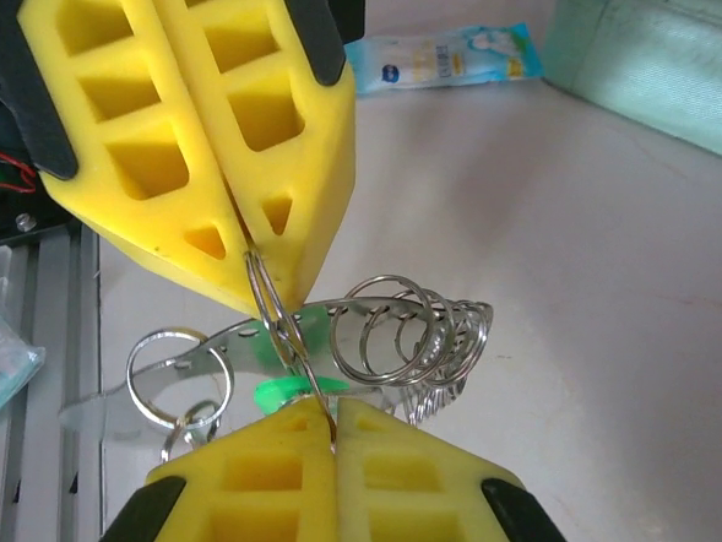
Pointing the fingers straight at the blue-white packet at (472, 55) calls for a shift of 0.121 m to the right and 0.038 m up.
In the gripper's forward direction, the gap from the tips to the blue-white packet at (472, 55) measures 0.383 m.
